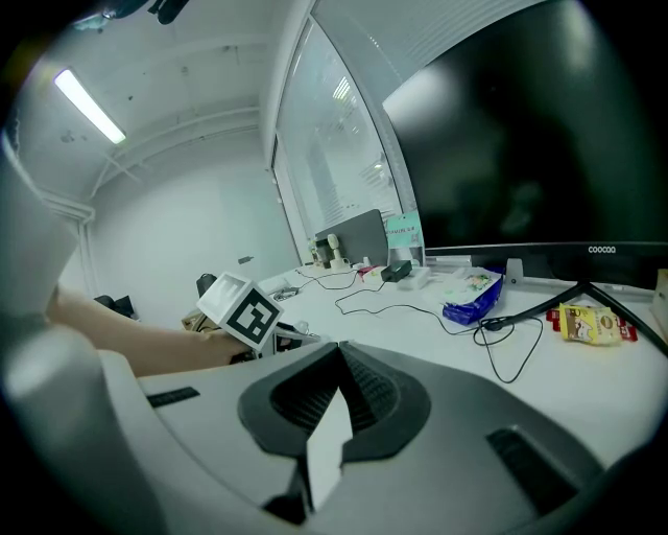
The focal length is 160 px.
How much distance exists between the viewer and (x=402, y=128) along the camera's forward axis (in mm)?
248

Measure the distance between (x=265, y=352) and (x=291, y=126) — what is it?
169.1 centimetres

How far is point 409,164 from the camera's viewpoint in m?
0.272

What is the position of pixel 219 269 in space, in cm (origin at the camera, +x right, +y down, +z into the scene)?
(-179.5, 5.3, 209.3)

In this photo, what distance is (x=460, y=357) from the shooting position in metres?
0.161

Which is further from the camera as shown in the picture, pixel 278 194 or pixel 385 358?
pixel 278 194

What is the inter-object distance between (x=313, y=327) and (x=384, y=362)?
318 mm

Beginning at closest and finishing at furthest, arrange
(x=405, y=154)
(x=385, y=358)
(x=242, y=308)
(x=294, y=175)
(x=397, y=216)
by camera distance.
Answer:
(x=385, y=358), (x=242, y=308), (x=405, y=154), (x=397, y=216), (x=294, y=175)

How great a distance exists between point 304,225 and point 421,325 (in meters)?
1.509

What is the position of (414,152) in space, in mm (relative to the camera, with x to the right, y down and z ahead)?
(151, -221, 251)

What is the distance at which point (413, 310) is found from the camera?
30.8 cm

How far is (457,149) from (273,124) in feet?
6.863

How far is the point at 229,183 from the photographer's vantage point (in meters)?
2.079

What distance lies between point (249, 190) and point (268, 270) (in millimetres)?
1318

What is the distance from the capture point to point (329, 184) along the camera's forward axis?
37.44 inches

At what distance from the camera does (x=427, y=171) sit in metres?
0.247

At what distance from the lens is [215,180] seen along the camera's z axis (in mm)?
1995

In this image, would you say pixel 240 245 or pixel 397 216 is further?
pixel 240 245

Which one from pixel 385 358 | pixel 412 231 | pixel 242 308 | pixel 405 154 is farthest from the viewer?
pixel 412 231

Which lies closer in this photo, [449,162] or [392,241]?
[449,162]

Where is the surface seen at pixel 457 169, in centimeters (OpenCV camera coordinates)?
(19.8, -15.7, 19.9)

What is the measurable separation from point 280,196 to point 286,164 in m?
0.984

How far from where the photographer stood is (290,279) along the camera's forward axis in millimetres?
1030
